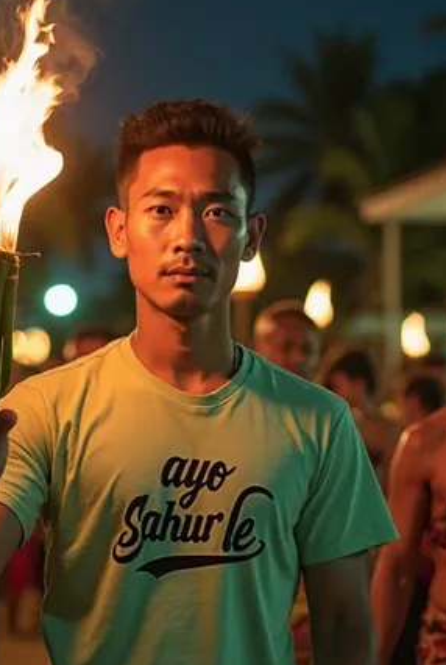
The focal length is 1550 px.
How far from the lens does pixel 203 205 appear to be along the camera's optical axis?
3116mm

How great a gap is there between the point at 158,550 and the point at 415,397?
731 cm

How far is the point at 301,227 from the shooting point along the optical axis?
4010 centimetres

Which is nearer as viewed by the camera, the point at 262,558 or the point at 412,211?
the point at 262,558

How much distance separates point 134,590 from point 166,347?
0.52 metres

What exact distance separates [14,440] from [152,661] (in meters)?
0.50

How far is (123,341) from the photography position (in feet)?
10.6

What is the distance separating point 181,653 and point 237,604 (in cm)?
14

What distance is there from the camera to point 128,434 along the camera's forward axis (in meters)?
3.02

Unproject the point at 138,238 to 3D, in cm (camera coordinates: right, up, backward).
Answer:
(-17, 19, -311)

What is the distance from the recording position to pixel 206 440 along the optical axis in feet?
9.89

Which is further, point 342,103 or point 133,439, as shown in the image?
point 342,103

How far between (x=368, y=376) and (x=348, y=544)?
5.64m

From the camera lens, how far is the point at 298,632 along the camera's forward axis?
6668mm

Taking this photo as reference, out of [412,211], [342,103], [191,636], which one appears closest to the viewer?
[191,636]

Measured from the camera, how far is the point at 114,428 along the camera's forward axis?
9.94 feet

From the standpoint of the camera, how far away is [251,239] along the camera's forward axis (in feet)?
10.9

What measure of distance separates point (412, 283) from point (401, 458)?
33.3 metres

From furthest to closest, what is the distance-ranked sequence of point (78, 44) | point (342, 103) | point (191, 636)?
point (342, 103) > point (78, 44) > point (191, 636)

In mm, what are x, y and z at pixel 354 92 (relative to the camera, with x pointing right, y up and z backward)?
(3997, 7267, -47394)

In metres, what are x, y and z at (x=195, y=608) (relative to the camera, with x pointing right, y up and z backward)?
(-0.05, -0.52, -2.91)

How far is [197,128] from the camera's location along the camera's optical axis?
318cm

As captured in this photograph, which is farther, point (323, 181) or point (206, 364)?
point (323, 181)
